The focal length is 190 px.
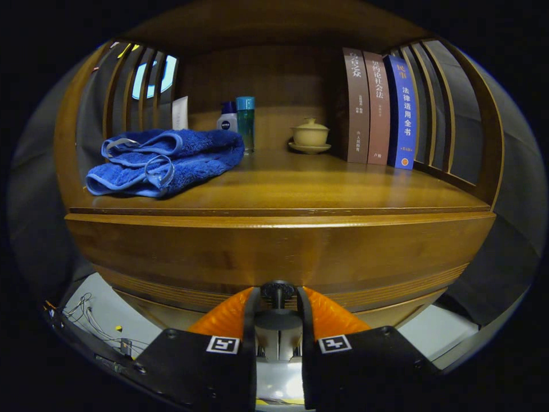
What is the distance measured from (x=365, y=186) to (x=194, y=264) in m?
0.160

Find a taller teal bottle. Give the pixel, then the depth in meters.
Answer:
(245, 123), 0.333 meters

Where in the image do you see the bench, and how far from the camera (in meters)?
(310, 186), 0.158 meters

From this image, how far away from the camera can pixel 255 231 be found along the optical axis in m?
0.103

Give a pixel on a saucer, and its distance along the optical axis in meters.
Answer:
(310, 150), 0.343 meters

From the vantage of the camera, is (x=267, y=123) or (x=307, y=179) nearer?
(x=307, y=179)

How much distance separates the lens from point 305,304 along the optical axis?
9.7cm

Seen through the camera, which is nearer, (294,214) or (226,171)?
(294,214)

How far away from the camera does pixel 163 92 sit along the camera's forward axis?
0.290 meters

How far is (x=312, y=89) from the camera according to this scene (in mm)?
358

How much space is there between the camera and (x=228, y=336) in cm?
6.9

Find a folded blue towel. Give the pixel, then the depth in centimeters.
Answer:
(166, 160), 14.7 centimeters

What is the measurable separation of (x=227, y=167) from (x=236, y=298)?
176 mm

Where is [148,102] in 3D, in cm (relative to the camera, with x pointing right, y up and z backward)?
(-25.6, 24.6, -25.4)

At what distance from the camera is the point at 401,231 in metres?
0.101

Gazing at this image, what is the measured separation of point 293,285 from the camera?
11.9 cm

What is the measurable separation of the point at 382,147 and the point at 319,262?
26.7 centimetres

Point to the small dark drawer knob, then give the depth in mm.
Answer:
[277, 290], 114 mm

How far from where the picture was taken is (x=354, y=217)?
0.363 ft

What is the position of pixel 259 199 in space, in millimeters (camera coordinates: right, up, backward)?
(-10, 5, -130)

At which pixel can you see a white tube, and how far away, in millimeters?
(180, 113), 318 millimeters

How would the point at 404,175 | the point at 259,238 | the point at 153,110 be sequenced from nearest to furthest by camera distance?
1. the point at 259,238
2. the point at 404,175
3. the point at 153,110

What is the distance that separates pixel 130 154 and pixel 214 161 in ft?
0.357
